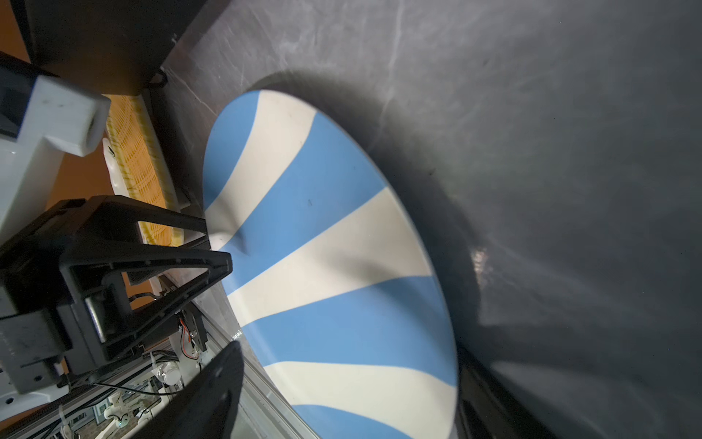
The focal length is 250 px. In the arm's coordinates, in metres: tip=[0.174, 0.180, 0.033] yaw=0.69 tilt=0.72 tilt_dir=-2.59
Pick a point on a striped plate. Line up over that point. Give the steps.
Striped plate: at (332, 288)
Going straight down, the gripper lands at: (376, 322)
Gap right in the picture ≈ -0.028 m
Gap up in the picture ≈ 0.002 m
Picture right, in the arm's axes = (cos(yaw), sin(yaw)) = (cos(0.69), sin(0.69)) = (0.771, 0.637)
Picture up, in the arm's axes = (-sin(yaw), cos(yaw)) = (-0.637, 0.771)
Move = gap right × picture right + gap up × picture up = -0.028 × (0.771, 0.637) + 0.002 × (-0.637, 0.771) = (-0.023, -0.016) m
Target = tip + move = (0.174, 0.180) + (-0.023, -0.016) = (0.151, 0.164) m
Distance to move = √((-0.023)² + (-0.016)²) = 0.028 m
Already lined up (within 0.02 m)? 0.028 ≥ 0.02, so no
